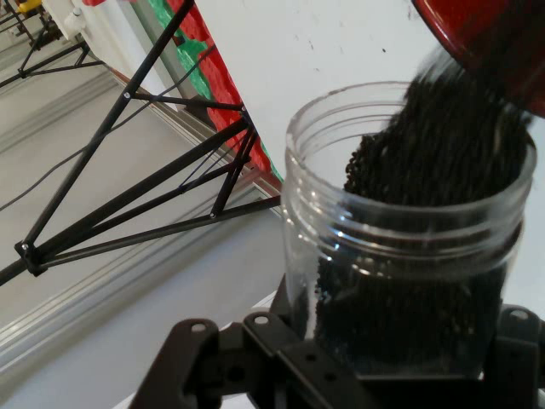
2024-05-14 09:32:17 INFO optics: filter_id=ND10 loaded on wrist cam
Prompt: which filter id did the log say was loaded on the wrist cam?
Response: The log says filter ND10 was loaded.

Prompt: What's the camera's distance to the spot at (x=135, y=187)? Answer in mm. No need to be exact.
Response: 873

Prompt: How far back from the lens is point (x=218, y=303)? Answer in mm. No need to be exact.
Response: 982

Prompt: Answer this for the image: point (x=12, y=48) closer to the camera than point (x=209, y=312)? (yes/no)
Response: No

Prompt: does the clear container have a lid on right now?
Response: No, its top is open.

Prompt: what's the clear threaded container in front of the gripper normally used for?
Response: It's normally used for storing dry goods or other small items.

Prompt: What's the front-to-back distance from point (x=79, y=172) to point (x=43, y=107), relative to the camera? Answer in mm. No need to be exact.
Response: 2057

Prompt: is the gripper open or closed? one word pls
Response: Open

